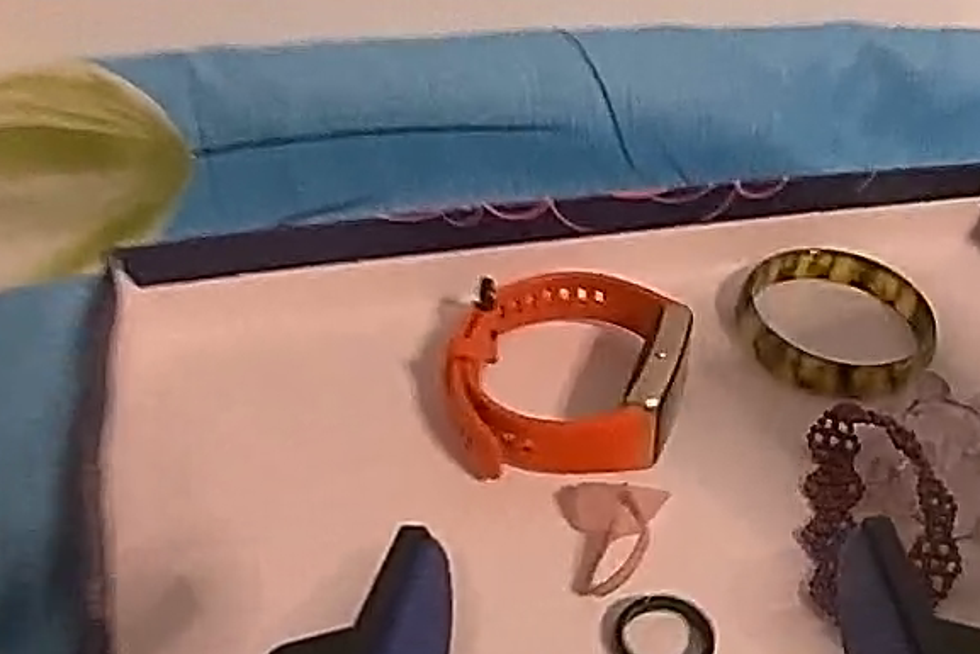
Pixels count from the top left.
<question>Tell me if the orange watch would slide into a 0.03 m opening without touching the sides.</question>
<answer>nope</answer>
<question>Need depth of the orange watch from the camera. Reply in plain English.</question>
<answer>From the viewpoint of this photo, the orange watch is 0.25 m away.</answer>
